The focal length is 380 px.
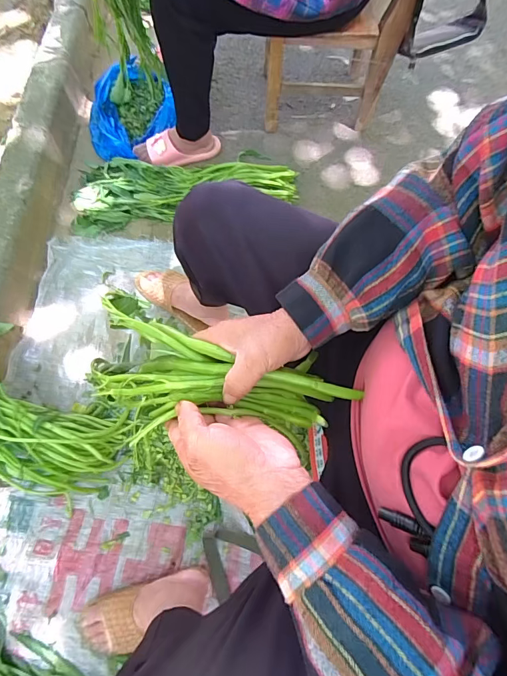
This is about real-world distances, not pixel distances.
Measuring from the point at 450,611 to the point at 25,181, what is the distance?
1038mm

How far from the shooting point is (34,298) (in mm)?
880

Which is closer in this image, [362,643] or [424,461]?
[362,643]

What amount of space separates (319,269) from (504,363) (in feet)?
0.556

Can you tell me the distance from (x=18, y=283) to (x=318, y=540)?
84.2 centimetres

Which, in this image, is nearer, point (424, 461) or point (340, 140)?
point (424, 461)

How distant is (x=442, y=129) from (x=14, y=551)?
1.486 m

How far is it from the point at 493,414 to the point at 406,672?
0.469 ft

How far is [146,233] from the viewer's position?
978 millimetres

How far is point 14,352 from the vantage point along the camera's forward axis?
2.642 feet

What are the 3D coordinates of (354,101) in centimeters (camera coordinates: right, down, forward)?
(29.5, -70.6, 113.3)

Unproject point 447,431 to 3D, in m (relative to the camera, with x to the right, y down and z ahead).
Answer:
(0.118, 0.057, 0.248)

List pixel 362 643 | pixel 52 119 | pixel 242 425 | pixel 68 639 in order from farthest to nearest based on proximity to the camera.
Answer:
pixel 52 119 → pixel 68 639 → pixel 242 425 → pixel 362 643

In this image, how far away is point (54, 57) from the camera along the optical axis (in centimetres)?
100.1

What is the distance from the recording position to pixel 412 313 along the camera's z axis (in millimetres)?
321

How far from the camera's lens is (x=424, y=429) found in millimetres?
279

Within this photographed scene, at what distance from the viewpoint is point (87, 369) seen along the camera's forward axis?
0.821 m

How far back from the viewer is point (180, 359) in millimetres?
362

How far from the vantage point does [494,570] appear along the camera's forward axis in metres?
0.232

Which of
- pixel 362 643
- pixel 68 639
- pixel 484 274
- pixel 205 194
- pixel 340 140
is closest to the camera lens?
pixel 362 643

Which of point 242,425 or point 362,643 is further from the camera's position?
point 242,425

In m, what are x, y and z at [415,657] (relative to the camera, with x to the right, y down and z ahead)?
(0.084, 0.167, 0.215)

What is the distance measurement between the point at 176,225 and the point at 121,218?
1.858ft
